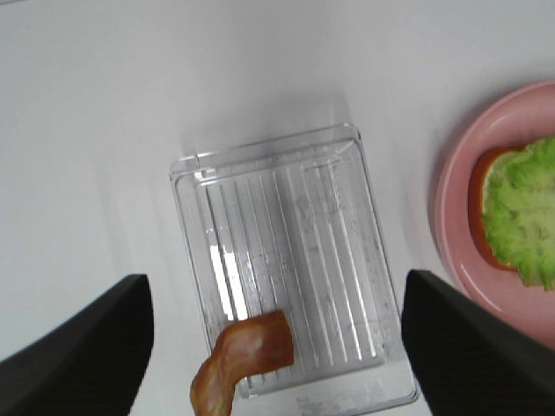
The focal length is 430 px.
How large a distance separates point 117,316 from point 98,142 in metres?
0.27

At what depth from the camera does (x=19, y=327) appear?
1.095 ft

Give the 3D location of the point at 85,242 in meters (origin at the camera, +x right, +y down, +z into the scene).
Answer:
(-0.146, 0.026, 0.335)

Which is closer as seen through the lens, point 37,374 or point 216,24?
point 37,374

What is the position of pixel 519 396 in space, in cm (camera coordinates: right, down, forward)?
(3.8, 2.9, 7.0)

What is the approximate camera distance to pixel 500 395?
7.6 cm

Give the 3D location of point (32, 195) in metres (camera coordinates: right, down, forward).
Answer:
(-0.186, -0.010, 0.332)

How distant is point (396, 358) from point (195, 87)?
0.27m

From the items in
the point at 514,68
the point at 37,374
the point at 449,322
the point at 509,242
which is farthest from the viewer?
the point at 514,68

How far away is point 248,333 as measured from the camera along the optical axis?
33.8 centimetres

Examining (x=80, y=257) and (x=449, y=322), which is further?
(x=80, y=257)

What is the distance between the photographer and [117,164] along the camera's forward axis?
1.100 ft

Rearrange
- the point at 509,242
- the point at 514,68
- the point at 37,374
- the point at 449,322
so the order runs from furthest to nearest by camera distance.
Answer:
the point at 514,68 > the point at 509,242 > the point at 449,322 > the point at 37,374

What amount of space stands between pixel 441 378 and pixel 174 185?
0.885 ft

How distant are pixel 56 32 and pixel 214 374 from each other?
0.913 ft

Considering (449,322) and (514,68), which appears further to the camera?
(514,68)

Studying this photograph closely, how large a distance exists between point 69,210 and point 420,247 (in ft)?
0.90

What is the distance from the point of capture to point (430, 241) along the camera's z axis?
0.35 metres

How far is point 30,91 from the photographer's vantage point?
33.1 centimetres

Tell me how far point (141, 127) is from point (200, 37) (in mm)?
85

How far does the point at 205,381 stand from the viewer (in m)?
0.27

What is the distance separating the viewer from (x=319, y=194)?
0.34 meters

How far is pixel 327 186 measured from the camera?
1.126 ft
